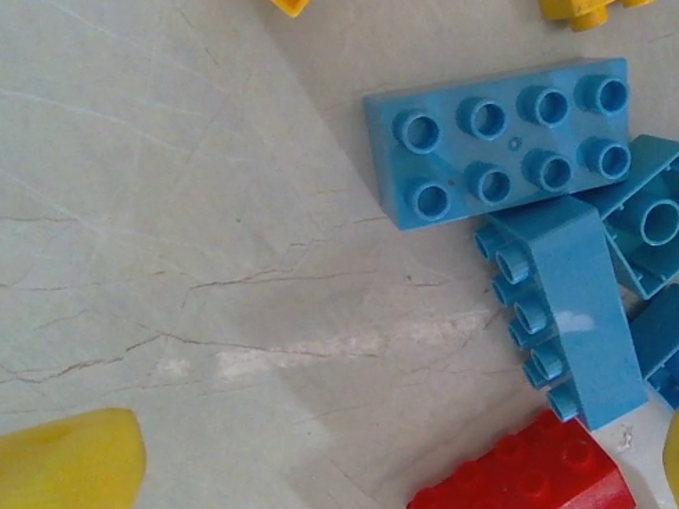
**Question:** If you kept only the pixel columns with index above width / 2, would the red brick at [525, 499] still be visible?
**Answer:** yes

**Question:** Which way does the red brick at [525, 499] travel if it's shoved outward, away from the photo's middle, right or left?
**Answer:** right

